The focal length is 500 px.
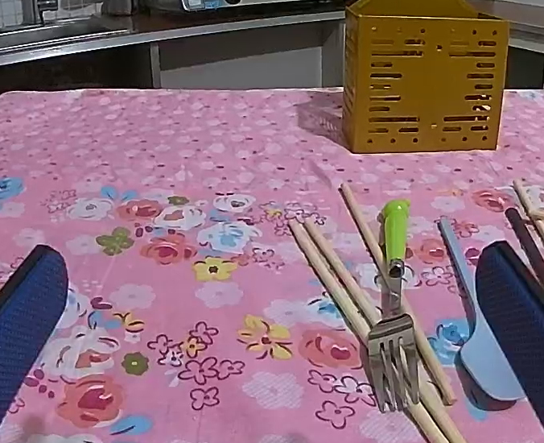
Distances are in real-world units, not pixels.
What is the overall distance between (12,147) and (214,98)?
0.258m

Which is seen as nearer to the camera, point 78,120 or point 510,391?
point 510,391

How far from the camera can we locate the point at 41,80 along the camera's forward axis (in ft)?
3.521

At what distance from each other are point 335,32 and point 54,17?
903 mm

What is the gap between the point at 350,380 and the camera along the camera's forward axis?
22.9 cm

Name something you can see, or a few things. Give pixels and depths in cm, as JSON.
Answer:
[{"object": "fork", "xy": [390, 351], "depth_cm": 23.8}]

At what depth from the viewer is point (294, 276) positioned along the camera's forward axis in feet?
0.992

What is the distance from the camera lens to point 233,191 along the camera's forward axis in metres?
0.397

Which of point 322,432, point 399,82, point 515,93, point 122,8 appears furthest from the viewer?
point 122,8

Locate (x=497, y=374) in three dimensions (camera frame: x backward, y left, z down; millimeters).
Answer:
(-218, -107, 80)

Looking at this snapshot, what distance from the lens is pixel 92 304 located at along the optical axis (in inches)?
10.74

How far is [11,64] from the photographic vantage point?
1.008m

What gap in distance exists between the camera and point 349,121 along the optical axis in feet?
1.552

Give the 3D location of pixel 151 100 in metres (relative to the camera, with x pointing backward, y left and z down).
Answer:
(-0.611, 0.155, -0.152)

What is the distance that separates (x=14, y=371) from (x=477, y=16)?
526 millimetres

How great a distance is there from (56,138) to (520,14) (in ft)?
4.803

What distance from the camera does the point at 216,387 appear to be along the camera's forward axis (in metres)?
0.226

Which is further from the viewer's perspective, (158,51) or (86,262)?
(158,51)
